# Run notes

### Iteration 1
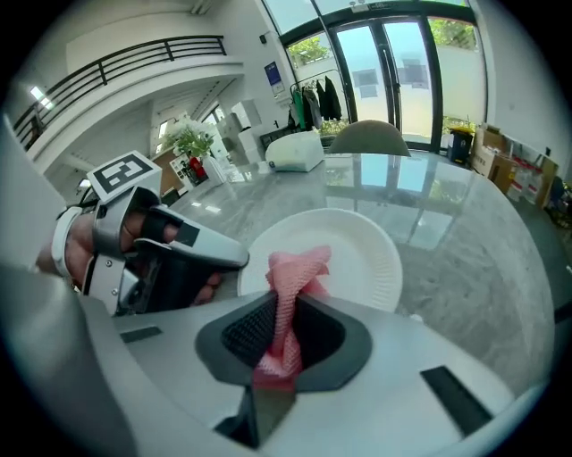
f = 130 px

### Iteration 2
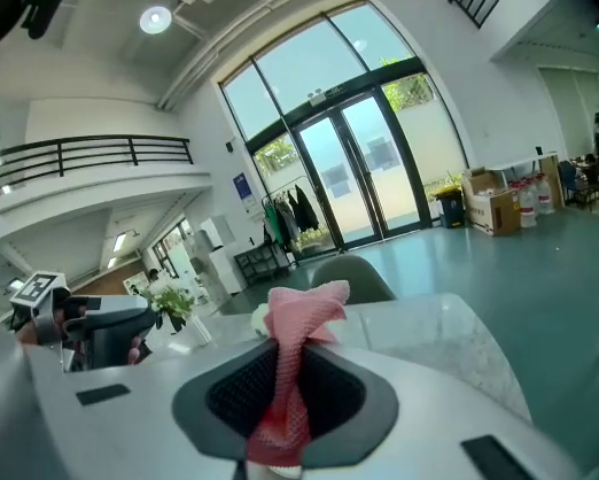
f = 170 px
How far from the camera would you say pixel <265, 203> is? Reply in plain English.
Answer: The z-distance from the camera to pixel <265, 203> is 127.2 inches.
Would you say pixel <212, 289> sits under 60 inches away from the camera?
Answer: no
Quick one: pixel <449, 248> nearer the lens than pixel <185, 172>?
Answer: yes
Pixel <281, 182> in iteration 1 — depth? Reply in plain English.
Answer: From the look of it, pixel <281, 182> in iteration 1 is 12.3 inches from the camera.
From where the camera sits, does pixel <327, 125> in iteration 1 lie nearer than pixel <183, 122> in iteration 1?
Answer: no
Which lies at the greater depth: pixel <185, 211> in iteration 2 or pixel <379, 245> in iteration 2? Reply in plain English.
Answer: Of pixel <185, 211> in iteration 2 and pixel <379, 245> in iteration 2, the one farther from the camera is pixel <185, 211> in iteration 2.
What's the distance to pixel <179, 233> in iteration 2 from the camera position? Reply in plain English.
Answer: Pixel <179, 233> in iteration 2 lies at roughly 180.9 inches from the camera.
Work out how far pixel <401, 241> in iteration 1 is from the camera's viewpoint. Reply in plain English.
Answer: Pixel <401, 241> in iteration 1 sits 4.9 inches from the camera.
